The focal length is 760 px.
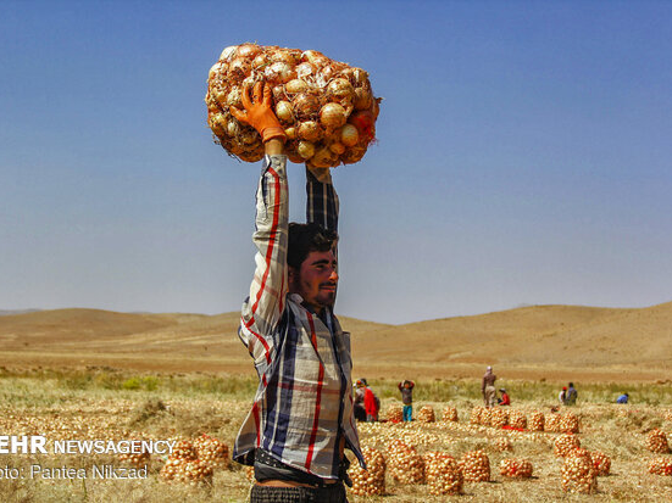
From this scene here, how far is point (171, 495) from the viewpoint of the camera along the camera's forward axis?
722 centimetres

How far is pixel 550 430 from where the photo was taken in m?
15.9

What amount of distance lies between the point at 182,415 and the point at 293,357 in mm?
11184

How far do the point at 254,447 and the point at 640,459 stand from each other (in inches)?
414

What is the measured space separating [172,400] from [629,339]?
57362mm

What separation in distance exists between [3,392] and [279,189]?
18.8m

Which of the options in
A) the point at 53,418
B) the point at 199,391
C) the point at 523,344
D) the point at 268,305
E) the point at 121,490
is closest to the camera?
the point at 268,305

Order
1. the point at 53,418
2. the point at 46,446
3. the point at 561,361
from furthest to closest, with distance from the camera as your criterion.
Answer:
the point at 561,361, the point at 53,418, the point at 46,446

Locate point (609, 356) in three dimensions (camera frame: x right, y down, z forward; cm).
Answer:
(2224, 854, 6237)

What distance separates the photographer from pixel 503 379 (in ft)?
137

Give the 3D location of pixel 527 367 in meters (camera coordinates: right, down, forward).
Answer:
(14.34, 8.68, 57.30)

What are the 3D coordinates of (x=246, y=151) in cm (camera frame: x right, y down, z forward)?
(-46, -52, 394)

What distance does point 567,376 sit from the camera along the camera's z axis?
44.5m

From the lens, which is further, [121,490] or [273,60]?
[121,490]

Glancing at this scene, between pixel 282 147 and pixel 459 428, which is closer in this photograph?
pixel 282 147

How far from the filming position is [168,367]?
162 ft

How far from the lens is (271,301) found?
10.2 ft

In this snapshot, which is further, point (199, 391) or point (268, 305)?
point (199, 391)

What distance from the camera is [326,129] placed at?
3.63m

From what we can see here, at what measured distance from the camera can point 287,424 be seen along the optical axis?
124 inches

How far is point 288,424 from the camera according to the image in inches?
124

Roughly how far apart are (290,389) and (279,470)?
1.10ft

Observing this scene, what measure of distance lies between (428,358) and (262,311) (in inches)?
2805
